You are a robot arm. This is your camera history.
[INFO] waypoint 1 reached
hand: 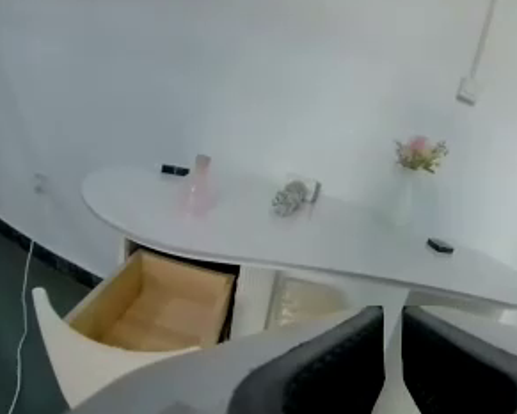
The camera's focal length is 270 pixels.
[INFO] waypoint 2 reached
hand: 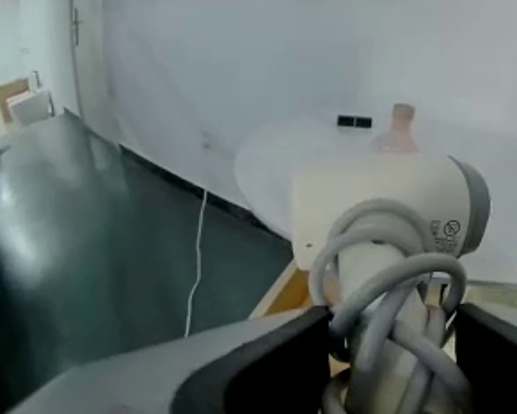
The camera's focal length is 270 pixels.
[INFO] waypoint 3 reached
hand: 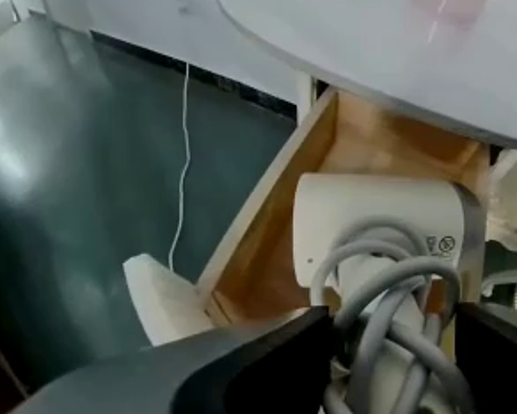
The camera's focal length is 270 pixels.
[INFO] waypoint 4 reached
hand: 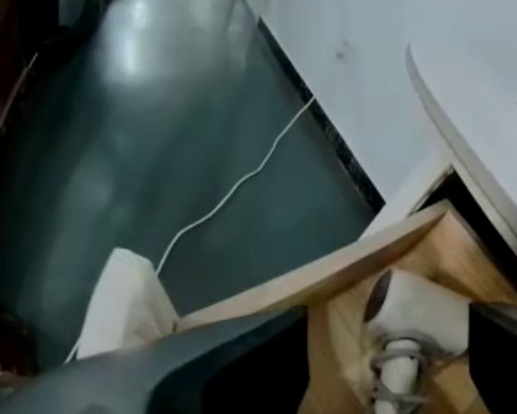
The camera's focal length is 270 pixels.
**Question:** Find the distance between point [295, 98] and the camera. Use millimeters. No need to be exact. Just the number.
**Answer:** 1500

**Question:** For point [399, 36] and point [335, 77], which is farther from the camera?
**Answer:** point [335, 77]

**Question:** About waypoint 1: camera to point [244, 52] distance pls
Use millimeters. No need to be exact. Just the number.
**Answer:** 935

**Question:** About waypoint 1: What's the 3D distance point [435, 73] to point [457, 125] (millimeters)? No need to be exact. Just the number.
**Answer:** 224

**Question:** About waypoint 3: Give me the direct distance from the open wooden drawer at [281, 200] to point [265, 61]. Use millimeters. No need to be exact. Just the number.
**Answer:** 910

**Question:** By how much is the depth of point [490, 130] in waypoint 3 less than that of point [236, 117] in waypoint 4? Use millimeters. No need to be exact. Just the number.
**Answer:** 1231

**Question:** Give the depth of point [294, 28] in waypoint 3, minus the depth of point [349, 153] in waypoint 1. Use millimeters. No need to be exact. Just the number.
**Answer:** -773

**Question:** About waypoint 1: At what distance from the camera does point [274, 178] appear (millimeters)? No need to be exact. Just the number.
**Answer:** 1013

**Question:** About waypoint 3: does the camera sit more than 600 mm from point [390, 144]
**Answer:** no

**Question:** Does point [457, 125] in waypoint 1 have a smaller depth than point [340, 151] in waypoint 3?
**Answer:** no

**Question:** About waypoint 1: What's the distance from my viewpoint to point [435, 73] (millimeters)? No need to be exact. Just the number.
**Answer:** 767

